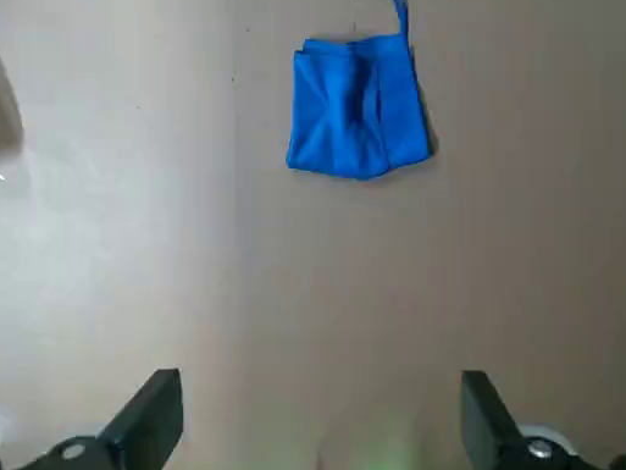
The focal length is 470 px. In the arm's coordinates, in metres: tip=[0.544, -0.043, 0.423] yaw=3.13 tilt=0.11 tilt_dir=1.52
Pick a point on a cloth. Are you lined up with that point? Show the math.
Cloth: pixel (358, 119)
Where the gripper would land: (345, 177)
Gap right in the image ≈ 0.014 m
Gap up in the image ≈ 0.066 m
Image right, in the arm's axes = (cos(yaw), sin(yaw)) = (cos(3.13), sin(3.13)) = (-1.000, 0.012)
Image up, in the arm's axes = (-sin(yaw), cos(yaw)) = (-0.012, -1.000)
Move = gap right × image right + gap up × image up = 0.014 × (-1.000, 0.012) + 0.066 × (-0.012, -1.000) = (-0.015, -0.066) m
Goal = tip + move = (0.544, -0.043) + (-0.015, -0.066) = (0.529, -0.109) m
Length of the move = √((-0.015)² + (-0.066)²) = 0.068 m
Lined up (within 0.02 m)? 0.068 ≥ 0.02, so no
